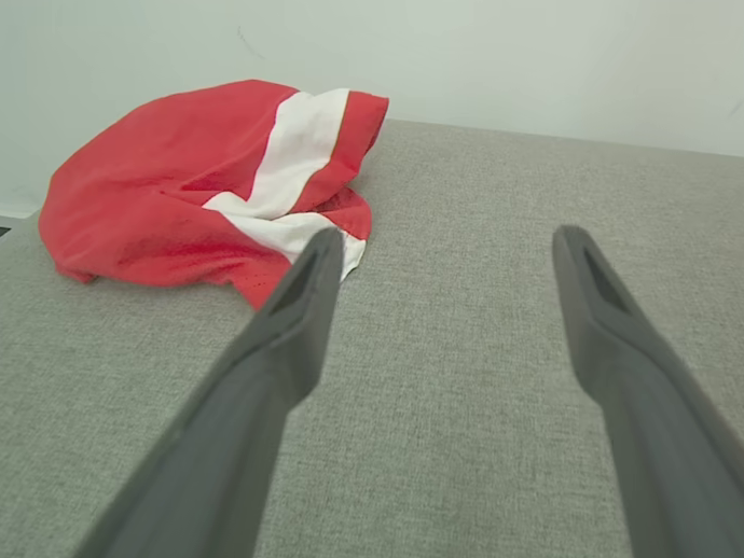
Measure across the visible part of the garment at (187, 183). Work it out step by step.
True size: about 19.5 cm
Edge pixels: (60, 166), (368, 208)
Size in pixels = sqrt((368 - 60)^2 + (208 - 166)^2) = 311 px
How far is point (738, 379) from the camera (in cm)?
23.2
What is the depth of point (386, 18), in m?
0.58
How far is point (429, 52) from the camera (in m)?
0.60
